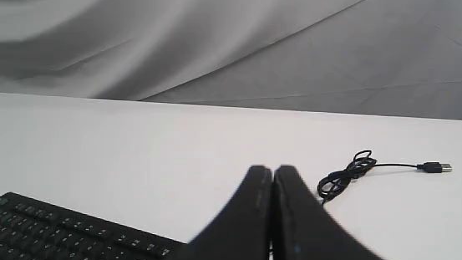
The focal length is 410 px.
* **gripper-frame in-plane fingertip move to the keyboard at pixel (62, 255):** 0.199 m to the left, 0.209 m down
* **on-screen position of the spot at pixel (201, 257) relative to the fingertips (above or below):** below
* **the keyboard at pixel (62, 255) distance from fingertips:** 0.370 m
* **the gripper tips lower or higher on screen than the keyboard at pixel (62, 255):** higher
